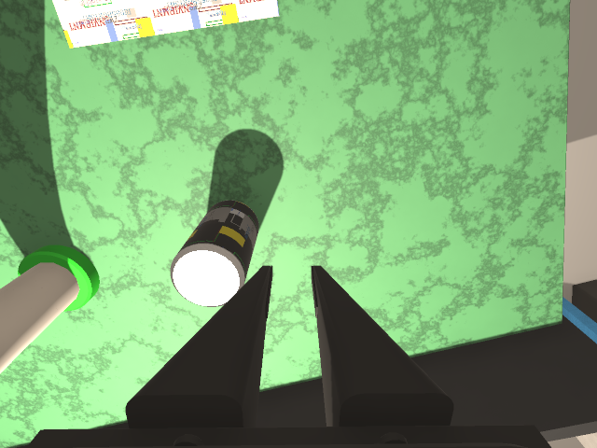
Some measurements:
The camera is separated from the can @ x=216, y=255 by two hundred sixty-seven millimetres.
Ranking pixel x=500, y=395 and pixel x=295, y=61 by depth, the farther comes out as pixel x=500, y=395.
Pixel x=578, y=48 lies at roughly nine hundred thirty millimetres from the camera.
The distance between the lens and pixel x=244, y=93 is three hundred thirty millimetres.
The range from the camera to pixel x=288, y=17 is three hundred three millimetres.
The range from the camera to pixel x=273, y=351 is four hundred seventy-one millimetres.
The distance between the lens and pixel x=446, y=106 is three hundred thirty-five millimetres.
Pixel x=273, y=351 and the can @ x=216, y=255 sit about two hundred sixty-four millimetres from each other.
